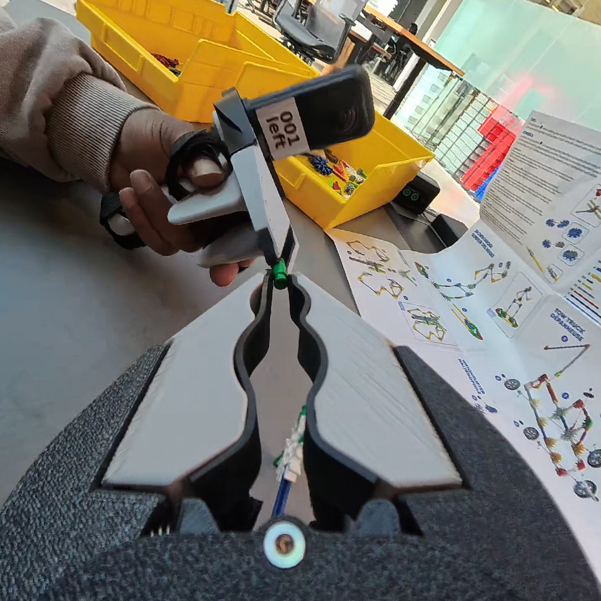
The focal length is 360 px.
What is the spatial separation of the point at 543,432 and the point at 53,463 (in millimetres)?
435

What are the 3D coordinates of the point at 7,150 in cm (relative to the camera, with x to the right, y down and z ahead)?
(-21.5, -10.9, 25.7)

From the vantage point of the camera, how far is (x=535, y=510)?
6.1 cm

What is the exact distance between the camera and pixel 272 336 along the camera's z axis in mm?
292

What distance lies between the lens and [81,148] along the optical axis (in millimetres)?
246

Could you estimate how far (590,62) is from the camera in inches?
150.80

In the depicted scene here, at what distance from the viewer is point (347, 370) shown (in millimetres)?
89

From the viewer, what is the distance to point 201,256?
0.692 feet

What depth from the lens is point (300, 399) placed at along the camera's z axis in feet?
0.86

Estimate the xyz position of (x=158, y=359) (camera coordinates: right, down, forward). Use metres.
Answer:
(-0.036, 0.015, 0.089)

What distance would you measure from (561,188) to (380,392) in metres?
0.45

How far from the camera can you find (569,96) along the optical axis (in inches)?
155.41

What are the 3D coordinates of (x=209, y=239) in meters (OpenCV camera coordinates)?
(-0.061, -0.040, 0.236)

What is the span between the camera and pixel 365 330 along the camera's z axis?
0.10 metres

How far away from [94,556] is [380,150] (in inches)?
27.47
